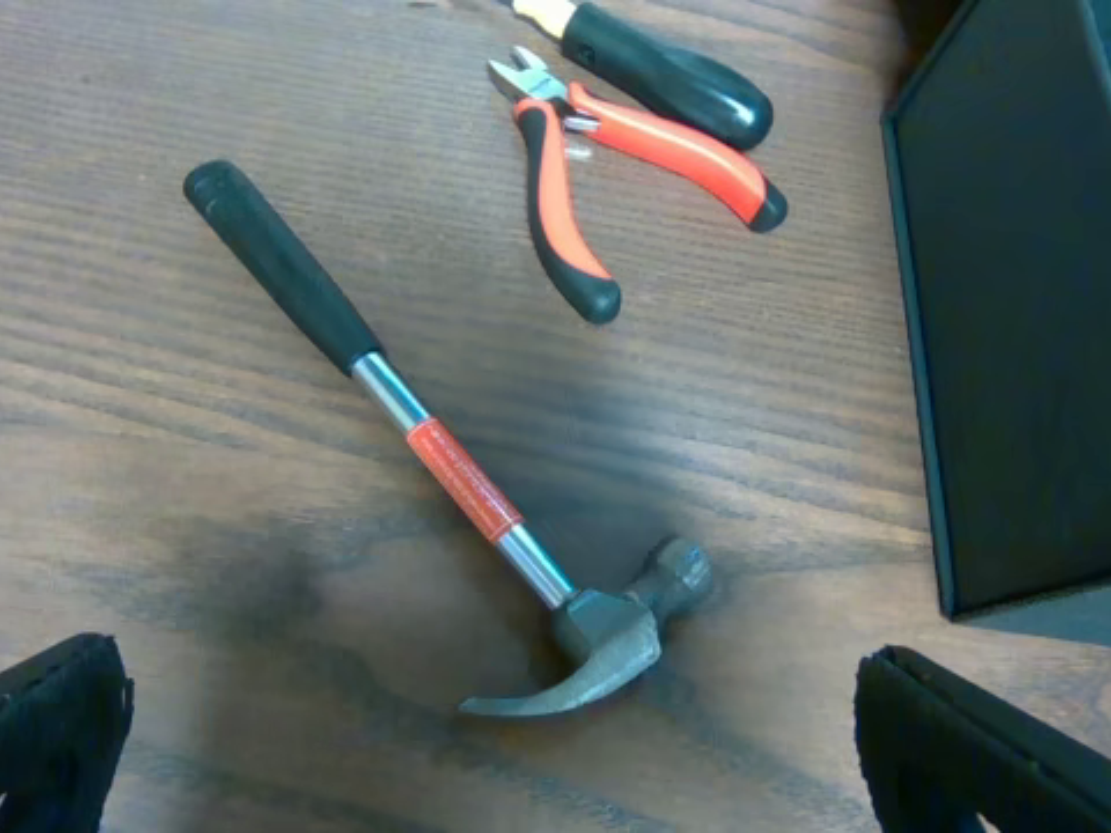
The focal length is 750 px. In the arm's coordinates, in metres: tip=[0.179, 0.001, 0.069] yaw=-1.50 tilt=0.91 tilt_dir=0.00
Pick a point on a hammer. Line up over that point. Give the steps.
Hammer: pixel (607, 625)
Where the gripper would land: (458, 726)
Gap right in the image ≈ 0.031 m
Gap up in the image ≈ 0.020 m
Image right, in the arm's axes = (cos(yaw), sin(yaw)) = (cos(-1.50), sin(-1.50)) = (0.071, -0.997)
Image up, in the arm's axes = (-sin(yaw), cos(yaw)) = (0.997, 0.071)
Move = gap right * image right + gap up * image up = 0.031 * (0.071, -0.997) + 0.020 * (0.997, 0.071) = (0.022, -0.029) m
New position = tip + move = (0.179, 0.001) + (0.022, -0.029) = (0.201, -0.028) m
Distance to move = sqrt(0.022^2 + (-0.029)^2) = 0.036 m
Lined up before the move (within 0.02 m)? 0.036 >= 0.02, so no
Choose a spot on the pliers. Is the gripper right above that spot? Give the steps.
Pliers: pixel (561, 105)
Where the gripper would land: (458, 726)
Gap right in the image ≈ 0.027 m
Gap up in the image ≈ 0.186 m
Image right, in the arm's axes = (cos(yaw), sin(yaw)) = (cos(-1.50), sin(-1.50)) = (0.071, -0.997)
Image up, in the arm's axes = (-sin(yaw), cos(yaw)) = (0.997, 0.071)
Move = gap right * image right + gap up * image up = 0.027 * (0.071, -0.997) + 0.186 * (0.997, 0.071) = (0.187, -0.014) m
New position = tip + move = (0.179, 0.001) + (0.187, -0.014) = (0.366, -0.013) m
Distance to move = sqrt(0.187^2 + (-0.014)^2) = 0.188 m
Lined up (within 0.02 m)? 0.188 >= 0.02, so no
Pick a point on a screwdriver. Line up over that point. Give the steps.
Screwdriver: pixel (679, 82)
Where the gripper would land: (458, 726)
Gap right in the image ≈ 0.065 m
Gap up in the image ≈ 0.194 m
Image right, in the arm's axes = (cos(yaw), sin(yaw)) = (cos(-1.50), sin(-1.50)) = (0.071, -0.997)
Image up, in the arm's axes = (-sin(yaw), cos(yaw)) = (0.997, 0.071)
Move = gap right * image right + gap up * image up = 0.065 * (0.071, -0.997) + 0.194 * (0.997, 0.071) = (0.198, -0.051) m
New position = tip + move = (0.179, 0.001) + (0.198, -0.051) = (0.377, -0.050) m
Distance to move = sqrt(0.198^2 + (-0.051)^2) = 0.204 m
Lined up before the move (within 0.02 m)? 0.204 >= 0.02, so no
